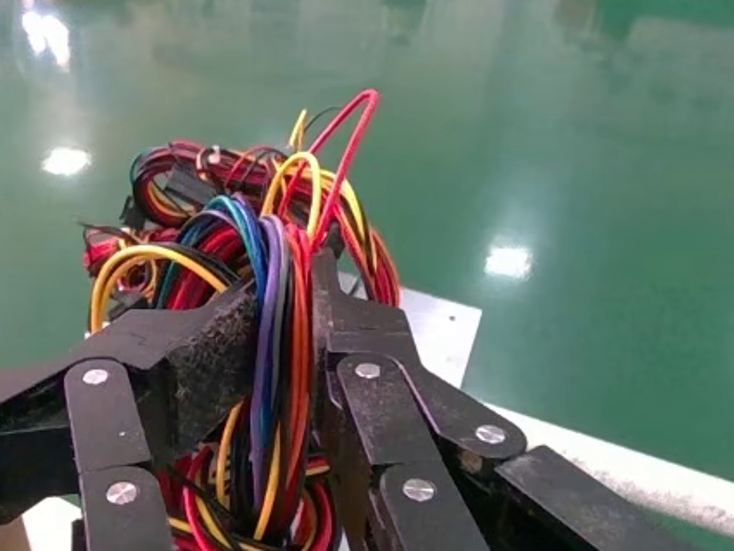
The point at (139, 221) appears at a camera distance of 0.387 metres.
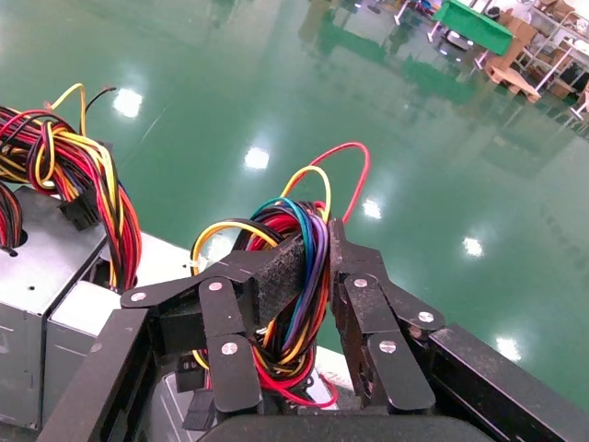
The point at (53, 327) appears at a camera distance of 0.207 metres.
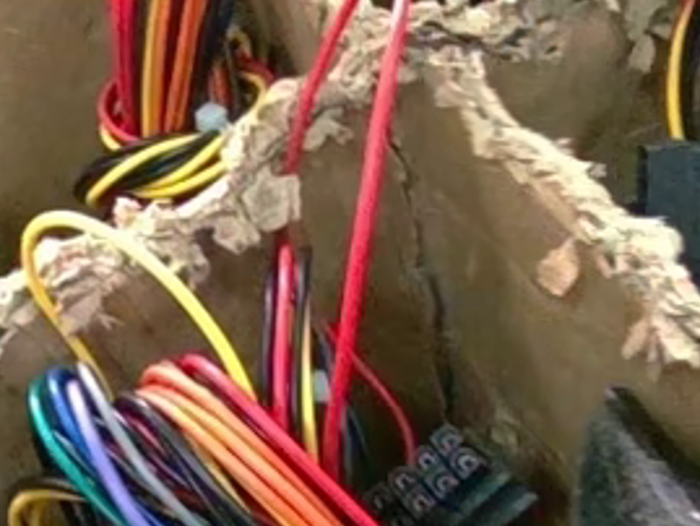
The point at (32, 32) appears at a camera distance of 0.228 metres.
